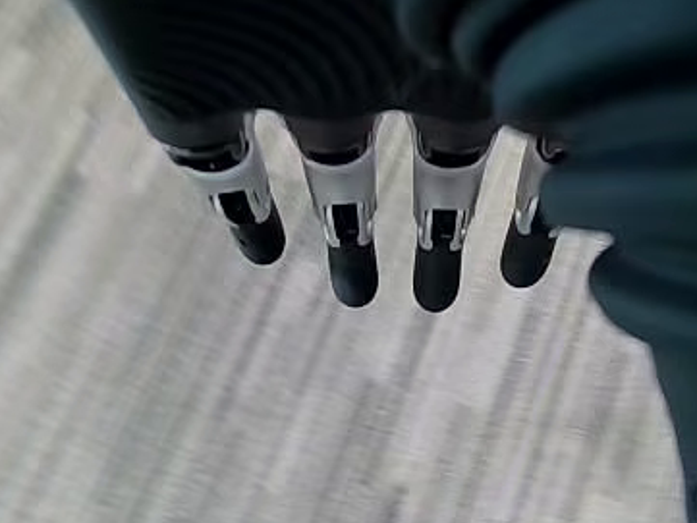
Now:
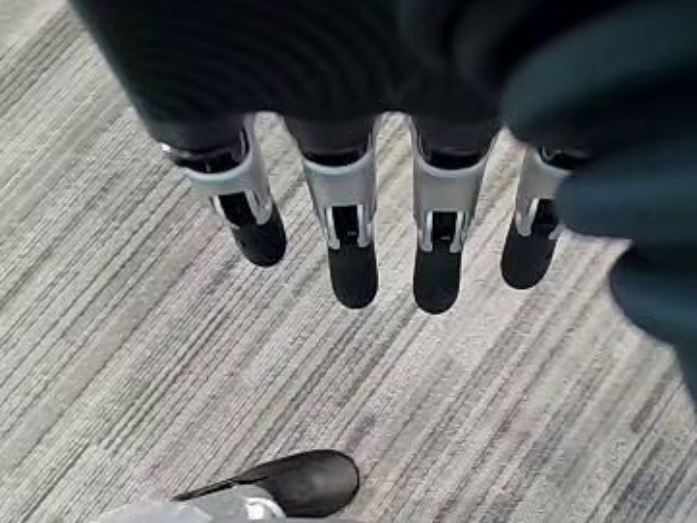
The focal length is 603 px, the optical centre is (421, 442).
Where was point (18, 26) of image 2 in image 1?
out of view
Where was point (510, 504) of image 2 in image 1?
out of view
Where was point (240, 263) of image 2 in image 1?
[235, 382]
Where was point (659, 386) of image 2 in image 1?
hidden
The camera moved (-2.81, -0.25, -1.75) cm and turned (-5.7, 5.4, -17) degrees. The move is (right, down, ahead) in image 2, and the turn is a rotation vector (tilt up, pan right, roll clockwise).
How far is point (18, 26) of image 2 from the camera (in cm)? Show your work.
In image 1: out of view, so can't triangulate
Estimated depth ≈ 56.9 cm
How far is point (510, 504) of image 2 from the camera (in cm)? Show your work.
In image 1: out of view, so can't triangulate
Estimated depth ≈ 57.5 cm
